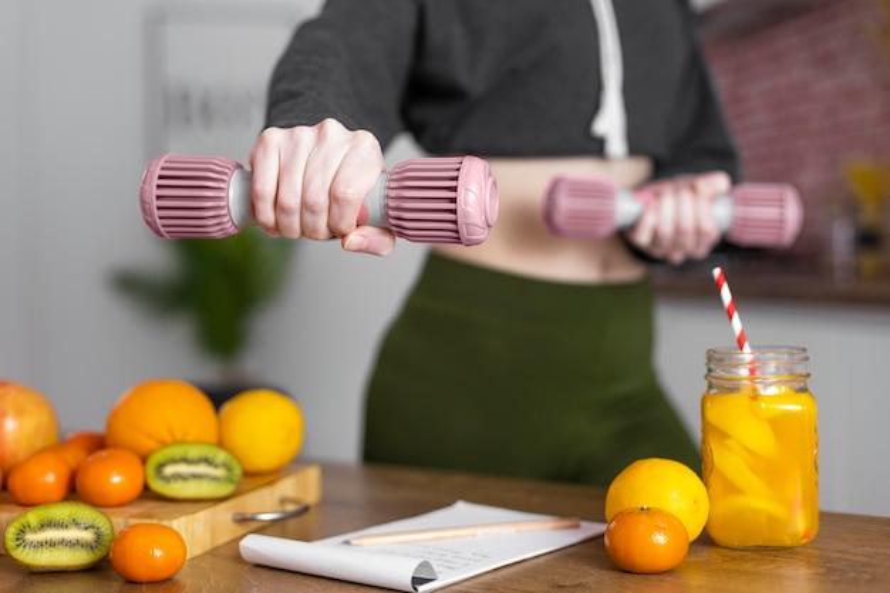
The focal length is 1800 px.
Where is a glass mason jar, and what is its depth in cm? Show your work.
Position in the image: (759, 448)
Edge pixels: (755, 349), (765, 546)
Size in pixels = √((765 - 755)² + (546 - 349)²) = 197 px
Real size ≈ 13.3 cm
Distance = focal length × real size / size in pixels = 1800 × 13.3 / 197 = 121.5 cm
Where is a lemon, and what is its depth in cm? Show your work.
Position in the image: (661, 492)
Edge pixels: (612, 481), (710, 504)
Size in pixels = √((710 - 612)² + (504 - 481)²) = 101 px
Real size ≈ 6.8 cm
Distance = focal length × real size / size in pixels = 1800 × 6.8 / 101 = 121.2 cm
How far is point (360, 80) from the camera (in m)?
1.505
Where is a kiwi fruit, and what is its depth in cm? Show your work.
Position in the image: (192, 471)
Edge pixels: (145, 469), (240, 472)
Size in pixels = √((240 - 145)² + (472 - 469)²) = 95 px
Real size ≈ 6.9 cm
Distance = focal length × real size / size in pixels = 1800 × 6.9 / 95 = 130.7 cm
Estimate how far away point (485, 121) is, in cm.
168.4
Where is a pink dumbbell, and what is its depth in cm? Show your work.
Position in the image: (387, 205)
Edge pixels: (140, 196), (495, 202)
Size in pixels = √((495 - 140)² + (202 - 196)²) = 355 px
Real size ≈ 24.0 cm
Distance = focal length × real size / size in pixels = 1800 × 24.0 / 355 = 121.7 cm
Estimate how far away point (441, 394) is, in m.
1.686
